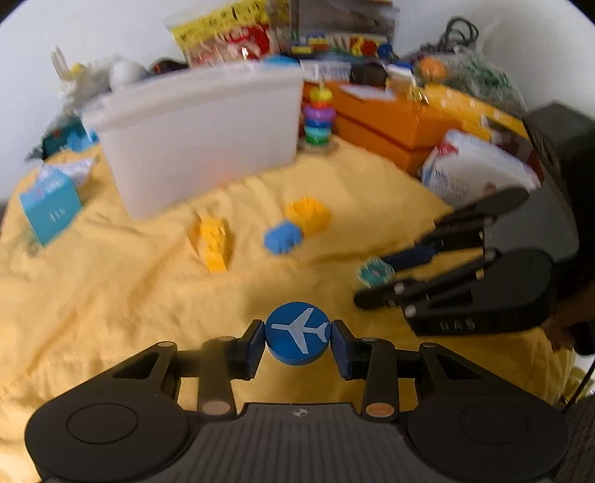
Q1. More than 8 inches between the camera and the point at (265, 105)? Return JSON.
A1. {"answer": true}

Q2. Can you see whether the point at (430, 334) or the point at (167, 278) is farther from the camera? Return JSON.
A2. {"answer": "point at (167, 278)"}

Q3. Is the point at (227, 254) located more distant from the camera compared to the point at (68, 159)? Return JSON.
A3. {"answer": false}

